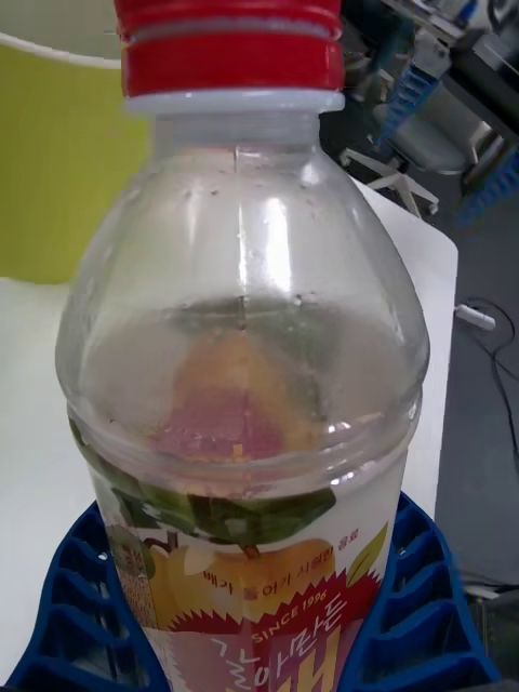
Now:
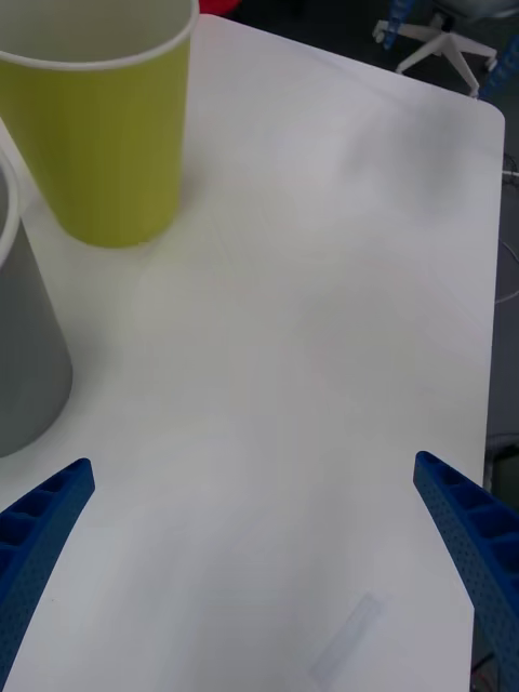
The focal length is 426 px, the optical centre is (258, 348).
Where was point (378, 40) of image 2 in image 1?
[345, 164]
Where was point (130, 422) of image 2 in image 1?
out of view
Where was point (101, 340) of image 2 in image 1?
out of view
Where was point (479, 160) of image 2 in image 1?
[436, 284]
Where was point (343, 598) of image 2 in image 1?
out of view
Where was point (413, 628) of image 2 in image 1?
out of view
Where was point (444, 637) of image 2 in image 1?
out of view
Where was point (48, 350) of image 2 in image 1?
out of view
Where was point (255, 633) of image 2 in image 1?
out of view
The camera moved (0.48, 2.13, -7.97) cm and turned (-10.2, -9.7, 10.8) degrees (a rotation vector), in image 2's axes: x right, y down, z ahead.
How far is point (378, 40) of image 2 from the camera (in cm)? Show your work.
In image 1: (345, 164)
Lens distortion: small
Without the rotation = (345, 164) rotated by (10.2, 9.7, -10.8) degrees = (387, 31)
Shift in x = 387 - 378 = 9 px, too small to triangulate
Depth by eye ~ 214.8 cm
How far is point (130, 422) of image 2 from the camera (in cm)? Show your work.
In image 1: out of view, so can't triangulate
Depth by eye ~ 41.5 cm
